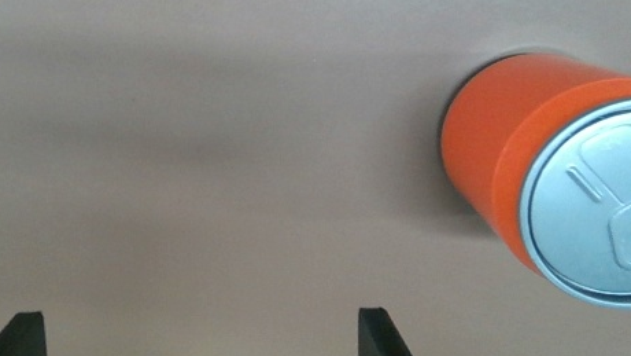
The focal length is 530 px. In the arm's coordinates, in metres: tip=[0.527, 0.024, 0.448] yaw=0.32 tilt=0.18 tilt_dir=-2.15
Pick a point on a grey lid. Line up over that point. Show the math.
Grey lid: pixel (598, 186)
Spot straight below the gripper: (280, 85)
Offset right in the image ≈ 0.245 m
Offset up in the image ≈ -0.041 m
Image right, in the arm's axes = (cos(yaw), sin(yaw)) = (cos(0.32), sin(0.32)) = (0.949, 0.315)
Image up, in the arm's axes = (-sin(yaw), cos(yaw)) = (-0.315, 0.949)
Move = offset right × image right + offset up × image up = 0.245 × (0.949, 0.315) + (-0.041) × (-0.315, 0.949) = (0.245, 0.038) m
Goal = tip + move = (0.527, 0.024) + (0.245, 0.038) = (0.772, 0.062) m
Length of the move = √(0.245² + 0.038²) = 0.248 m
Lined up before the move (within 0.02 m)? 0.248 ≥ 0.02, so no
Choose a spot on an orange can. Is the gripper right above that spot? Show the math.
Orange can: pixel (558, 151)
Spot straight below the gripper: (280, 85)
Offset right in the image ≈ 0.214 m
Offset up in the image ≈ -0.015 m
Image right, in the arm's axes = (cos(yaw), sin(yaw)) = (cos(0.32), sin(0.32)) = (0.949, 0.315)
Image up, in the arm's axes = (-sin(yaw), cos(yaw)) = (-0.315, 0.949)
Move = offset right × image right + offset up × image up = 0.214 × (0.949, 0.315) + (-0.015) × (-0.315, 0.949) = (0.208, 0.053) m
Goal = tip + move = (0.527, 0.024) + (0.208, 0.053) = (0.735, 0.077) m
Length of the move = √(0.208² + 0.053²) = 0.215 m
Lined up (within 0.02 m)? 0.215 ≥ 0.02, so no
